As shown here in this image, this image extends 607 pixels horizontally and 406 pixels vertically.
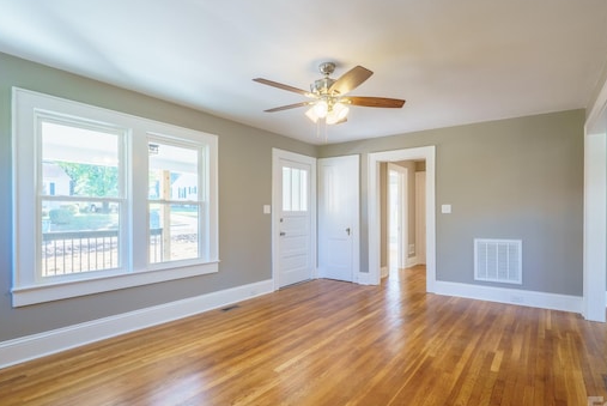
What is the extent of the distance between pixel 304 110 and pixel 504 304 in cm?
367

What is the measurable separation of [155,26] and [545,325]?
15.0 ft

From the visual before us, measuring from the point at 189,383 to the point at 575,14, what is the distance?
3.66m

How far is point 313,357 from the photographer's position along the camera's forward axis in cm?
271

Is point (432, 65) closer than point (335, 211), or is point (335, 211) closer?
point (432, 65)

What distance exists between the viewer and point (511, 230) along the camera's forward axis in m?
4.08

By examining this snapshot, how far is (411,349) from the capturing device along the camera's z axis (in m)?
2.80

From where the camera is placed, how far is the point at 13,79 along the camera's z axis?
285cm

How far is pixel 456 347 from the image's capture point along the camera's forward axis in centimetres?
278

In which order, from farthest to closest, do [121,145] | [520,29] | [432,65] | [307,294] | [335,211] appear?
[335,211]
[307,294]
[121,145]
[432,65]
[520,29]

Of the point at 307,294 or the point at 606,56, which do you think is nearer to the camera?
the point at 606,56

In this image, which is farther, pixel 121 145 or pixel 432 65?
pixel 121 145

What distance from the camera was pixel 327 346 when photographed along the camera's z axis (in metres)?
2.92

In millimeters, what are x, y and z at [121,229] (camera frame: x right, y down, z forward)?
(-1888, 282, 3483)

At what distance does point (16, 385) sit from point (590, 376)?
4245 millimetres

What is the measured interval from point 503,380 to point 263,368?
182 centimetres

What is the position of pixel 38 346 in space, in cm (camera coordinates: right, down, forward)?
(-226, 124, 289)

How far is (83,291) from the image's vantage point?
10.4 feet

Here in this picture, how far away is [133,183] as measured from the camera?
3.53 meters

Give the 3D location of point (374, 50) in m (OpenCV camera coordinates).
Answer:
(0.57, -1.19, 2.48)

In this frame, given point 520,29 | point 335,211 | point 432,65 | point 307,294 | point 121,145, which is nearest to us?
point 520,29

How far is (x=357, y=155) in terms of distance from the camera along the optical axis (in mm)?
5546

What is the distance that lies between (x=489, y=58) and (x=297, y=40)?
158 cm
